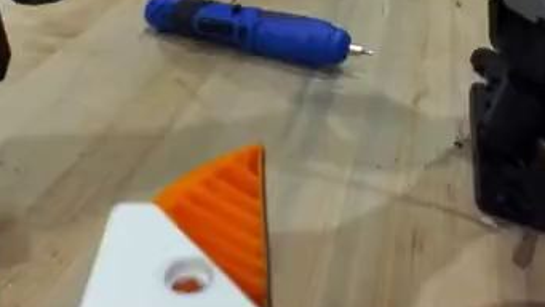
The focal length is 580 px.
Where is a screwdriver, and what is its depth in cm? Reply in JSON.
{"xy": [253, 29], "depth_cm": 56.0}
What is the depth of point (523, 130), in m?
0.447
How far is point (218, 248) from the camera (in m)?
0.118
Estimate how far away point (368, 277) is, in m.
0.365
